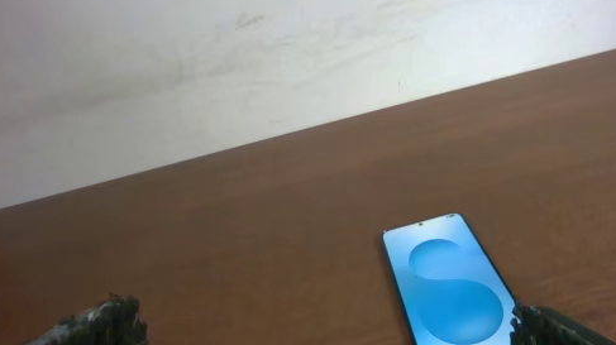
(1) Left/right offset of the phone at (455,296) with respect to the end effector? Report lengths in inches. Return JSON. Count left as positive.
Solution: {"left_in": -3.4}
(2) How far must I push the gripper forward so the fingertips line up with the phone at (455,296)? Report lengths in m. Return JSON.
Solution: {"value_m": 0.161}
